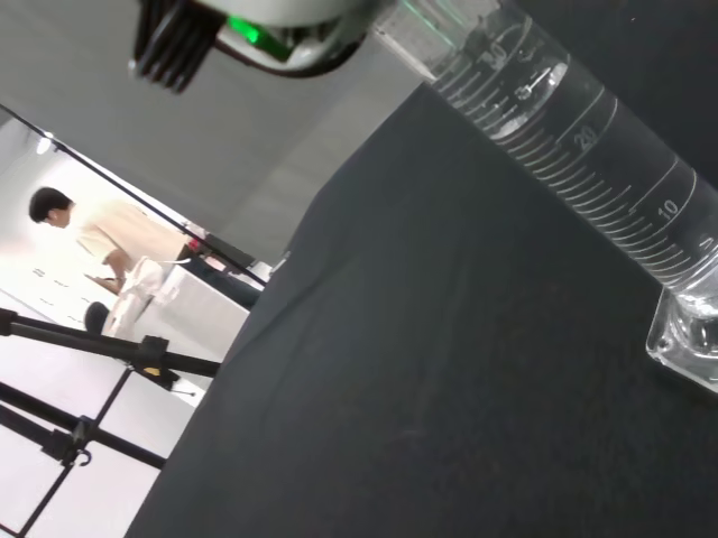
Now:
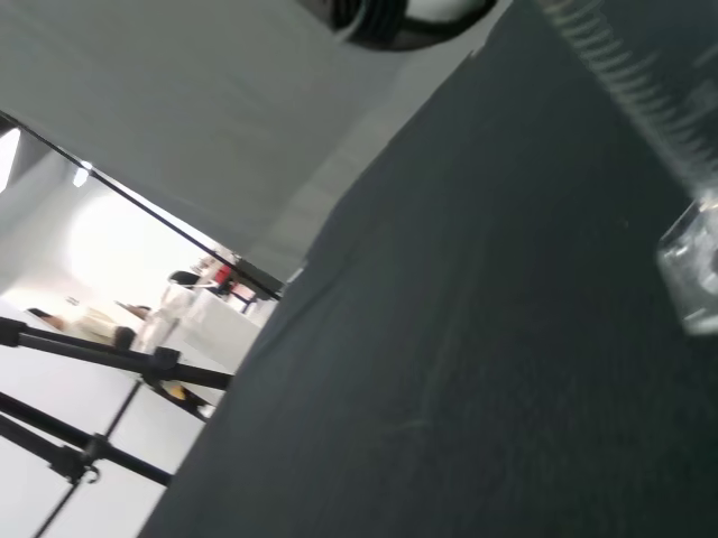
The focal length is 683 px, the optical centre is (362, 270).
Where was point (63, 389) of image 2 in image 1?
[38, 366]
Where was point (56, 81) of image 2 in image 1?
[27, 58]
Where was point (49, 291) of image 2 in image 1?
[14, 262]
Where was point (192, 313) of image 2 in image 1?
[166, 290]
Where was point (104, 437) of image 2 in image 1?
[95, 421]
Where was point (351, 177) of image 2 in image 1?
[326, 158]
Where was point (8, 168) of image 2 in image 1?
out of view
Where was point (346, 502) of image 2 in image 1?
[345, 500]
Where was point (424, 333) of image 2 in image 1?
[410, 350]
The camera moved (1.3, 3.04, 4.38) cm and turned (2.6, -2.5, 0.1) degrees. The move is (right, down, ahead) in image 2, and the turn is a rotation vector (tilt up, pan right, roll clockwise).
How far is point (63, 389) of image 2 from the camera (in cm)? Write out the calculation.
In image 1: (38, 366)
Lens distortion: small
Corrected for the turn = (38, 366) rotated by (-2.6, 2.5, -0.1) degrees = (72, 396)
Disparity in x = 72 - 63 = 9 px, too small to triangulate
Estimated depth ~ 222.7 cm
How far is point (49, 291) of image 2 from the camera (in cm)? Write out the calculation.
In image 1: (14, 262)
Lens distortion: small
Corrected for the turn = (14, 262) rotated by (-2.6, 2.5, -0.1) degrees = (51, 293)
Disparity in x = 51 - 49 = 2 px, too small to triangulate
Estimated depth ~ 668.5 cm
